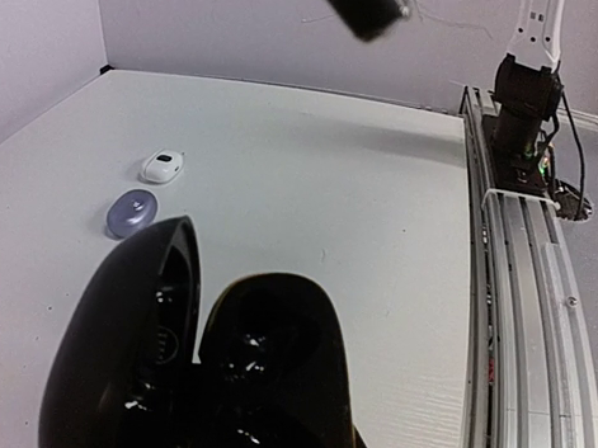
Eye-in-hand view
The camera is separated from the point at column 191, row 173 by 524 mm.
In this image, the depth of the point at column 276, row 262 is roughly 415 mm.
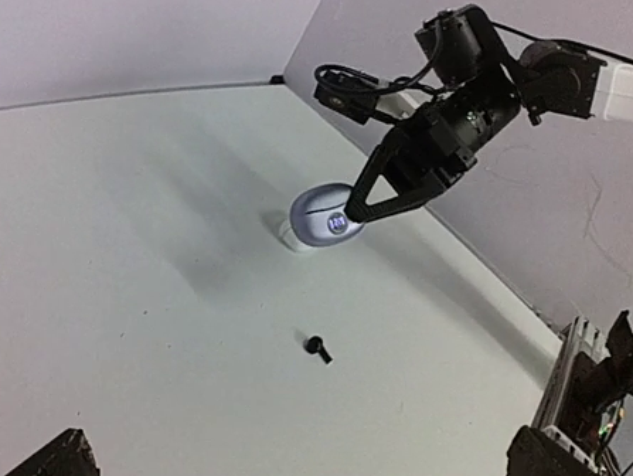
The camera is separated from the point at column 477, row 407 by 522 mm.
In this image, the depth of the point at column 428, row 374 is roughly 525 mm.
